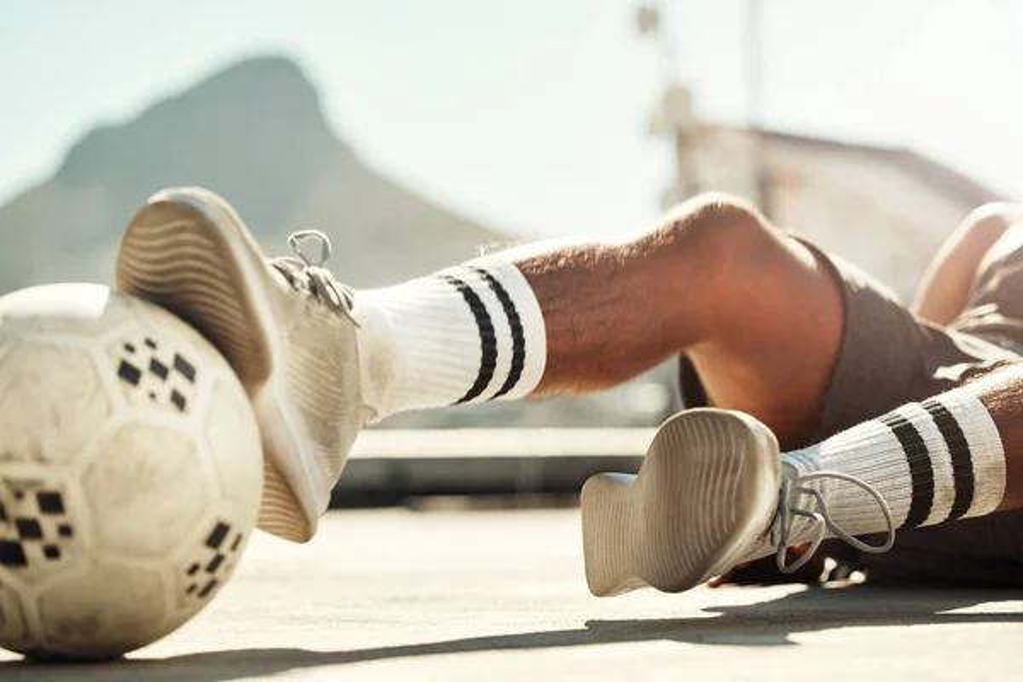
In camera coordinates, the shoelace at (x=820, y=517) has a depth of 1.51 m.
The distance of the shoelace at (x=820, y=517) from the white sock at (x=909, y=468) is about 0.12 m.
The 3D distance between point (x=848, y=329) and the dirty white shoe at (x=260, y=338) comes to 0.62 m.
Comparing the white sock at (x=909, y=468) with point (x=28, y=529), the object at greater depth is the white sock at (x=909, y=468).
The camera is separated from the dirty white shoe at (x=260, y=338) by 1.43 m.
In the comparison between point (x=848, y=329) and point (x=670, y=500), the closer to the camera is point (x=670, y=500).
